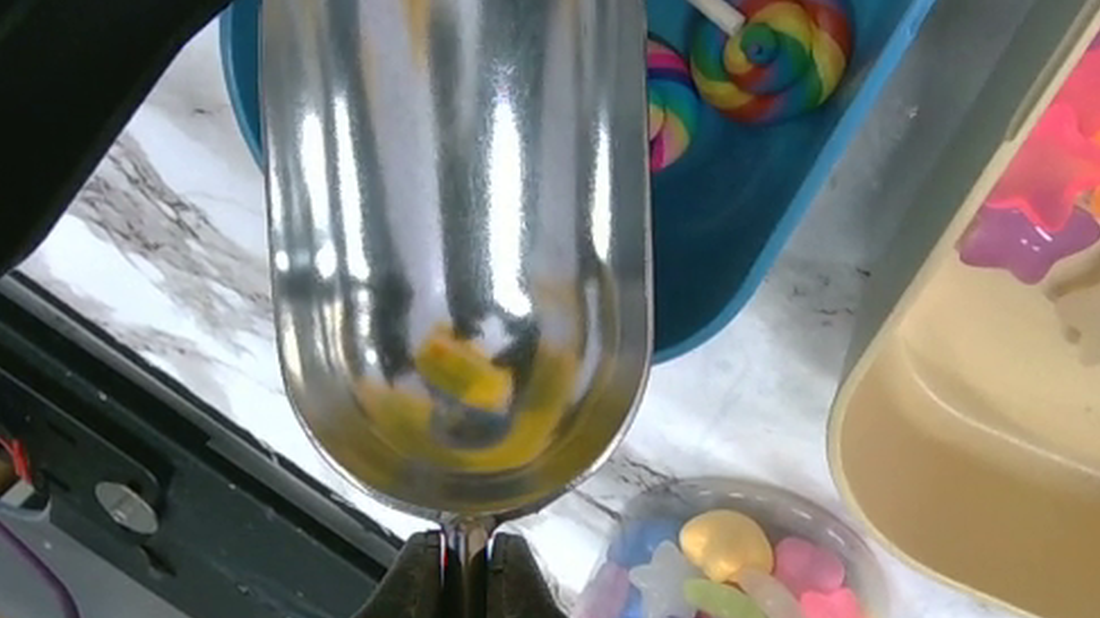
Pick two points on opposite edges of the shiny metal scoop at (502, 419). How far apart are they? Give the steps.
Physical size ≈ 5.0 cm
Opposite edges: (307, 423), (628, 418)
Size in pixels = √((628 - 307)² + (423 - 418)²) = 321 px
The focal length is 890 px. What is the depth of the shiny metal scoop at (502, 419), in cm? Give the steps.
Distance from the camera = focal length · physical size / size in pixels = 890 · 5.0 / 321 = 13.9 cm
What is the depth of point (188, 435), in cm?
34.0
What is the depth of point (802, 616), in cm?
21.4
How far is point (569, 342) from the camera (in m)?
0.134
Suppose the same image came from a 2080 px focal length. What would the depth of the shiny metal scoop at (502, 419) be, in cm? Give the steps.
Distance from the camera = focal length · physical size / size in pixels = 2080 · 5.0 / 321 = 32.4 cm
